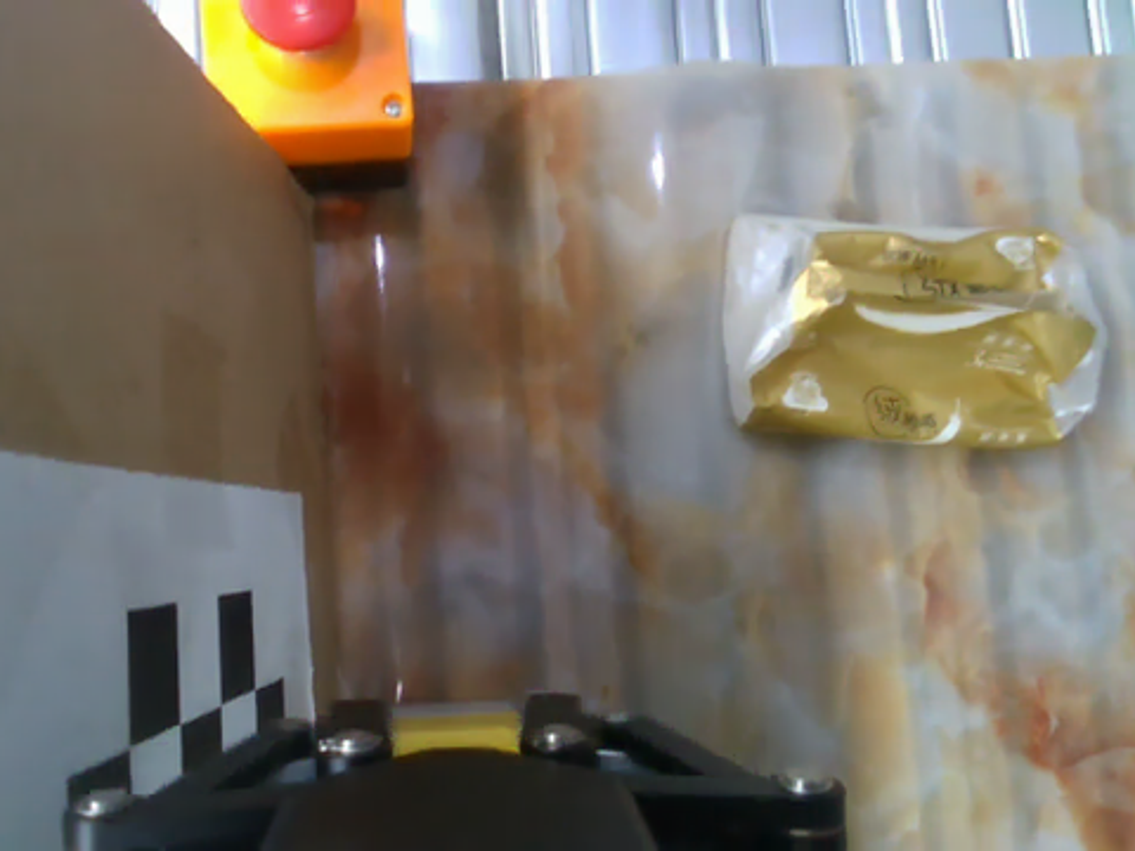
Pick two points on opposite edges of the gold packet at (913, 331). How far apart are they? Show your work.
Actual size ≈ 8.2 cm
Endpoints: (909, 439), (917, 236)
Apparent size = √((917 − 909)² + (439 − 236)²) = 203 px
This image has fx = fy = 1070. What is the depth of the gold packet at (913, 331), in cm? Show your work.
Distance from the camera = focal length × actual size ÷ apparent size = 1070 × 8.2 ÷ 203 = 43.2 cm
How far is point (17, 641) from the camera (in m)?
0.19
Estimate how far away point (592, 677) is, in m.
0.43
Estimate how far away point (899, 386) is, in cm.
42.5
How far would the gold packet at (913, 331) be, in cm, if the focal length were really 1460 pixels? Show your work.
Distance from the camera = focal length × actual size ÷ apparent size = 1460 × 8.2 ÷ 203 = 59.0 cm
